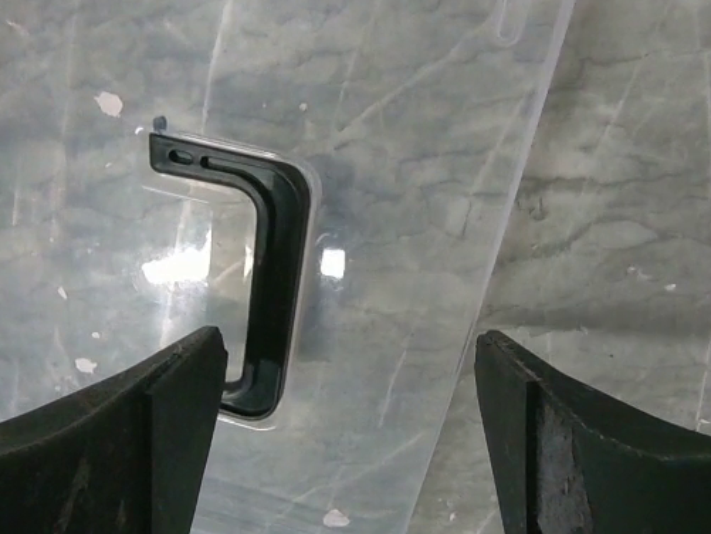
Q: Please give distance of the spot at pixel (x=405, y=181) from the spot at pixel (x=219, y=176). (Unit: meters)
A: About 0.050m.
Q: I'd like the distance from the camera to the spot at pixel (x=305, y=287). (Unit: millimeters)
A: About 167mm.
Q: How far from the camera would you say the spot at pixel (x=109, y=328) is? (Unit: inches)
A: About 7.5in.
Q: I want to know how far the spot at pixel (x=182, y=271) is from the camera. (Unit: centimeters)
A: About 17.4cm.
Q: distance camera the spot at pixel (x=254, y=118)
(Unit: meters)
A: About 0.149m.
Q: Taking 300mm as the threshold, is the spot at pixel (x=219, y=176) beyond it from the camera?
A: No.
